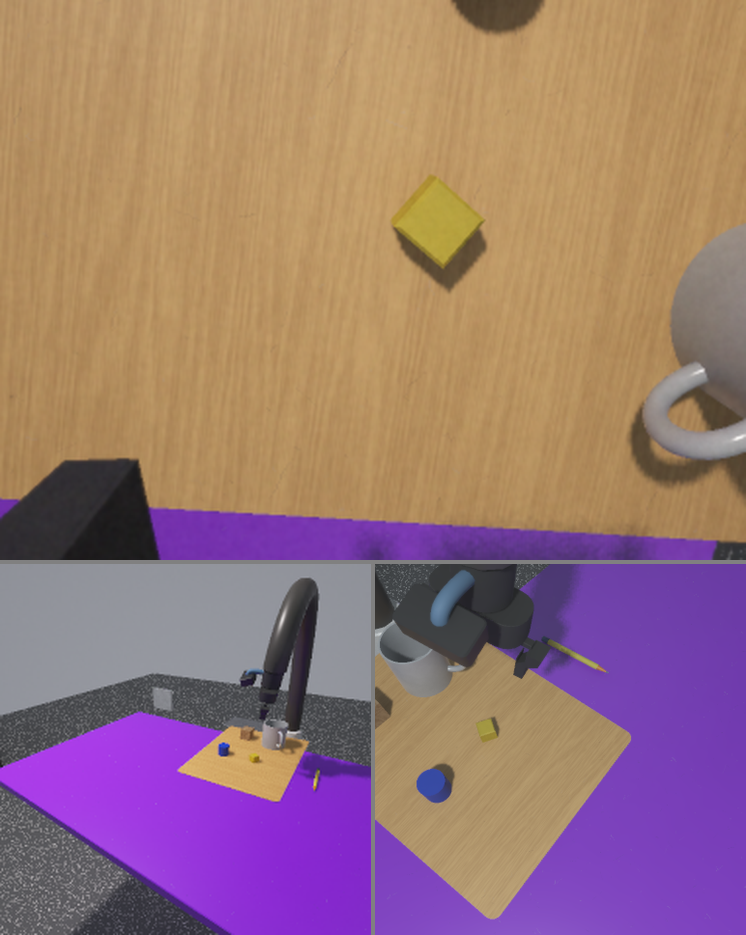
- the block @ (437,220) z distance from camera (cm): 25
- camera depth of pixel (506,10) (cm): 26
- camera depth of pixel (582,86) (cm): 27
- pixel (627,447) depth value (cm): 30
